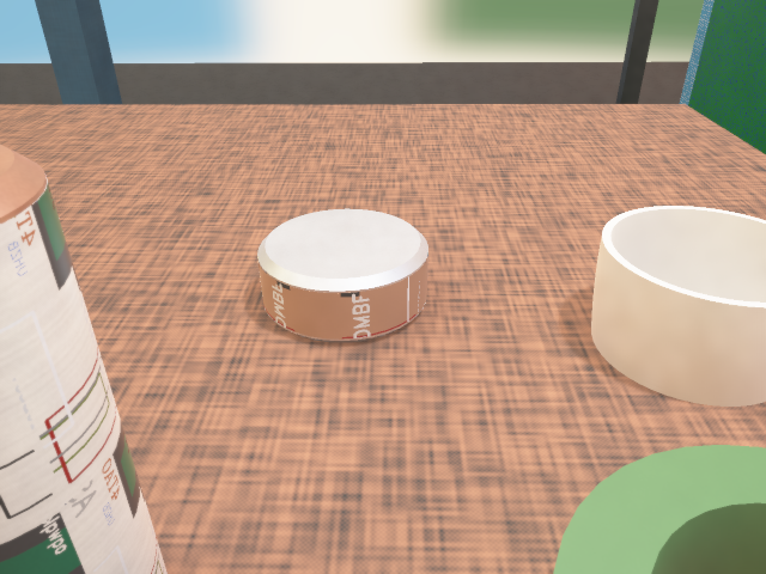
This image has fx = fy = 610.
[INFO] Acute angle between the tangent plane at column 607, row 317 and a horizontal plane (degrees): 85 deg
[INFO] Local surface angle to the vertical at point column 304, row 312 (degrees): 0 deg
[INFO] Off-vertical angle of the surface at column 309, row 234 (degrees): 90 deg
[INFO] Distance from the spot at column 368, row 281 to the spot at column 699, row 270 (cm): 17.0cm
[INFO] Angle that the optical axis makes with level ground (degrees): 31 deg
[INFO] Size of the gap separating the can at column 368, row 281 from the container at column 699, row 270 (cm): 7.9cm
